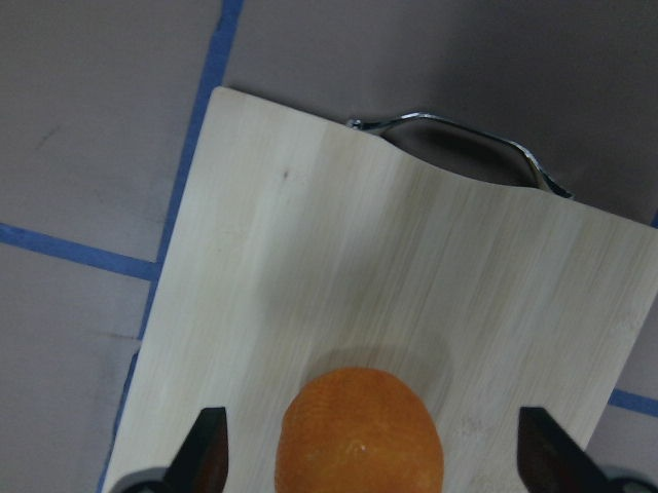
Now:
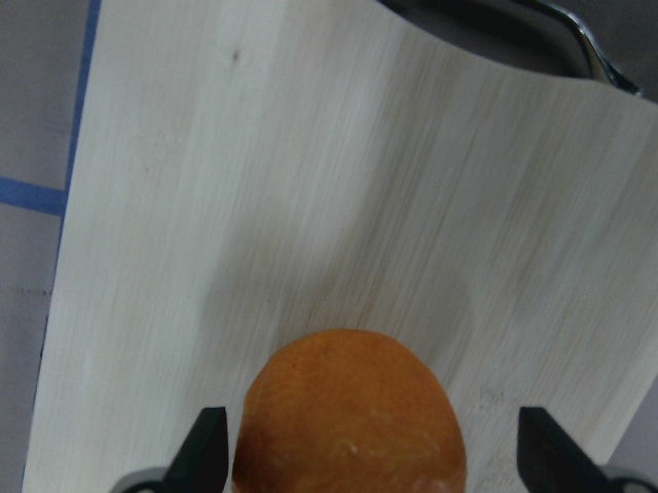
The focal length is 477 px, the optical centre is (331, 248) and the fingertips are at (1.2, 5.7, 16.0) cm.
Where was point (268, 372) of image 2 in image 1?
[302, 397]
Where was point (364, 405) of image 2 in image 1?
[370, 417]
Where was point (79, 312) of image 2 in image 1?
[161, 352]
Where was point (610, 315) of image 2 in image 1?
[561, 360]
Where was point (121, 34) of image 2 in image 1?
[210, 159]
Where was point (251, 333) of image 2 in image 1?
[287, 370]
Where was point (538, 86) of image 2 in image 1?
[496, 193]
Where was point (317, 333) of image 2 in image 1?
[337, 369]
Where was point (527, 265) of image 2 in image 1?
[495, 321]
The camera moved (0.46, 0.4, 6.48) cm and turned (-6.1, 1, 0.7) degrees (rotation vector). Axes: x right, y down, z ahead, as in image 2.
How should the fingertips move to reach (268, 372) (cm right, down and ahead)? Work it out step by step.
Same point in image 1: (302, 397)
Lens distortion: small
Without the rotation = (302, 397) rotated by (6.1, -1, -0.7) degrees = (296, 343)
Disparity in y = 343 - 372 = -29 px
Pixels from centre = 343 - 248 = 95 px
Depth = (focal length × move down - pixels from centre × move ahead) / disparity = (477 × 0.4 - 95 × 6.48) / (-29) = (190.8 - 615.6) / (-29) = -424.8 / (-29) = 14.6 cm
Right of the camera = (x - centre x) × depth / focal length = (268 - 331) × 14.6 / 477 = -1.9 cm
Down from the camera = (y - centre y) × depth / focal length = (372 - 248) × 14.6 / 477 = 3.8 cm
Offset = (right, down, depth) - fingertips = (-1.9, 3.8, 14.6) - (1.2, 5.7, 16.0) = (-3.1, -1.9, -1.4) cm
Is that point where the fingertips would close? no
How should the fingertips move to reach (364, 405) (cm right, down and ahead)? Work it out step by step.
Same point in image 1: (370, 417)
Lens distortion: small
Without the rotation = (370, 417) rotated by (6.1, -1, -0.7) degrees = (362, 361)
Disparity in y = 361 - 405 = -44 px
Pixels from centre = 361 - 248 = 113 px
Depth = (focal length × move down - pixels from centre × move ahead) / disparity = (477 × 0.4 - 113 × 6.48) / (-44) = (190.8 - 732.24) / (-44) = -541.44 / (-44) = 12.3 cm
Right of the camera = (x - centre x) × depth / focal length = (364 - 331) × 12.3 / 477 = 0.9 cm
Down from the camera = (y - centre y) × depth / focal length = (405 - 248) × 12.3 / 477 = 4.0 cm
Offset = (right, down, depth) - fingertips = (0.9, 4.0, 12.3) - (1.2, 5.7, 16.0) = (-0.3, -1.7, -3.7) cm
Is that point where the fingertips would close? no
